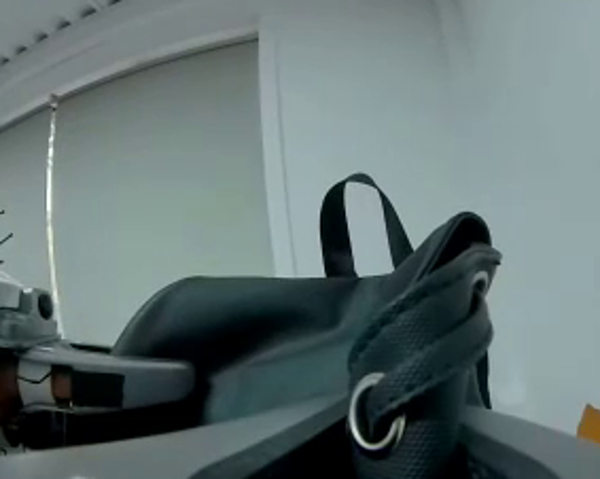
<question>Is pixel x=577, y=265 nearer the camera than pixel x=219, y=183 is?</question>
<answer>yes</answer>
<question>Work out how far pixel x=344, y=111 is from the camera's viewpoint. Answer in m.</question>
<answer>1.60 m</answer>
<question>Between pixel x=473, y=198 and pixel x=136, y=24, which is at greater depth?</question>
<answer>pixel x=136, y=24</answer>
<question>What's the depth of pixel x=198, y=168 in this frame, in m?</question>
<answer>1.94 m</answer>
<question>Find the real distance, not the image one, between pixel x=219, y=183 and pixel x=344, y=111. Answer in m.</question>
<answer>0.82 m</answer>
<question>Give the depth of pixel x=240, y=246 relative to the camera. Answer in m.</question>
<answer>1.85 m</answer>
